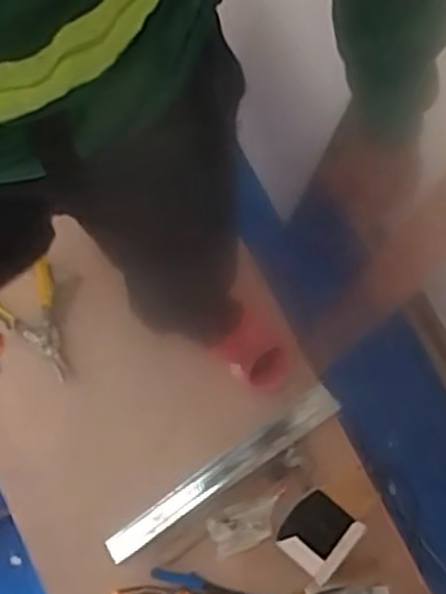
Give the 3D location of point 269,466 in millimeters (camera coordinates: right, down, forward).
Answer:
(83, 302, 1318)

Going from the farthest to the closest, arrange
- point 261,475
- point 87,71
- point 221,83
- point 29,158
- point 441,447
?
point 441,447
point 261,475
point 221,83
point 29,158
point 87,71

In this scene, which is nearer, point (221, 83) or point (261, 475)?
point (221, 83)

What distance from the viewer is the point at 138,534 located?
1.284 m

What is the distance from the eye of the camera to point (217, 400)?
1.362m

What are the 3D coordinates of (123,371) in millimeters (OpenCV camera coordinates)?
(-180, 138, 1372)

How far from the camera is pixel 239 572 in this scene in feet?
4.077

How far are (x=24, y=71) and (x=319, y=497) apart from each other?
3.277ft

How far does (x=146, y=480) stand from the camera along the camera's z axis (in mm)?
1319

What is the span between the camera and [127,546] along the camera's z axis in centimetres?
127.8

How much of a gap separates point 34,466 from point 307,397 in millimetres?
497

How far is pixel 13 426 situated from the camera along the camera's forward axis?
4.374 ft

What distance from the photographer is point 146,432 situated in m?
1.346

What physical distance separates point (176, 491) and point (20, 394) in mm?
327

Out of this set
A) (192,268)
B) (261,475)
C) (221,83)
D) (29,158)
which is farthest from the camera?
(261,475)

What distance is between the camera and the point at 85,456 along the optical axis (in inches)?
52.31

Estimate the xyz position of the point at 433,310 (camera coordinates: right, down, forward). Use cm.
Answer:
(56.1, 3.6, 195.9)

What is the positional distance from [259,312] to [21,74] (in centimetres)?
100.2

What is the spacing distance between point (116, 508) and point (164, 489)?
89 mm

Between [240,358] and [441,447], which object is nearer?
[240,358]

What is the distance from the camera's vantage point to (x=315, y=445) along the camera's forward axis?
1.313 meters

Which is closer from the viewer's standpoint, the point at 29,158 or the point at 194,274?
the point at 29,158

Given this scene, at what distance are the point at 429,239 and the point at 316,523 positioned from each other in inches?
19.49
